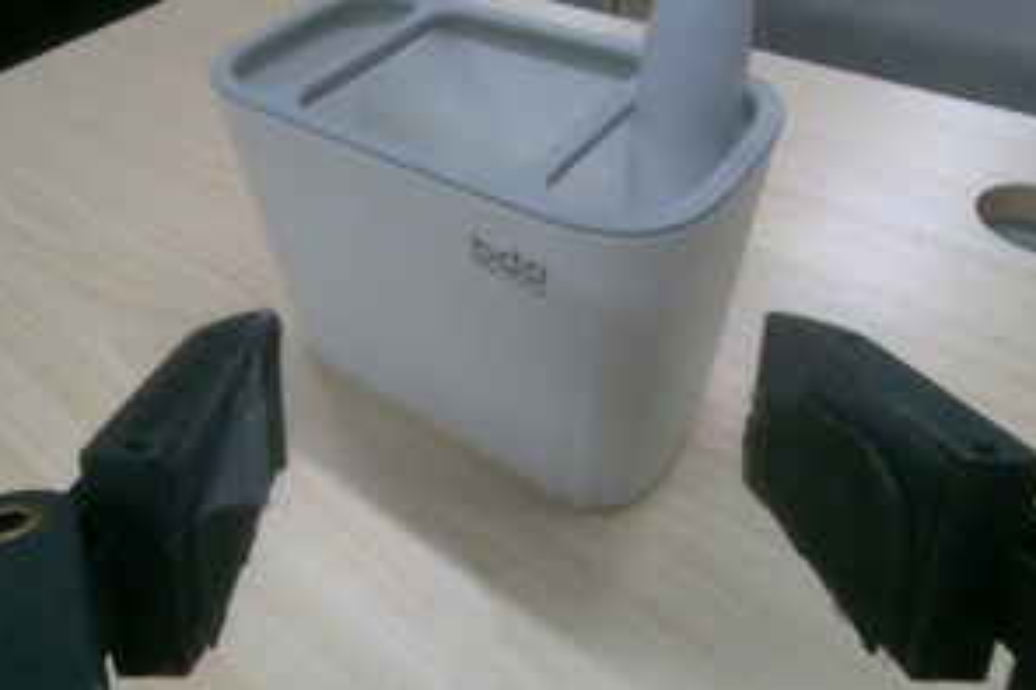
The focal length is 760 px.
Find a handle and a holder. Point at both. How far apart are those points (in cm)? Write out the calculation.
Handle: pixel (698, 29), depth ≈ 15.6 cm
Holder: pixel (495, 292), depth ≈ 18.1 cm
Offset in the image plane ≈ 6.7 cm
Depth offset = 18.1 - 15.6 = 2.5 cm
Distance = √(offset in the image plane² + depth offset²) = √(6.7² + 2.5²) = 7.2 cm
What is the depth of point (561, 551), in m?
0.224
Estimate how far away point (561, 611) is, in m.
0.211
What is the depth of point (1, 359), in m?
0.296
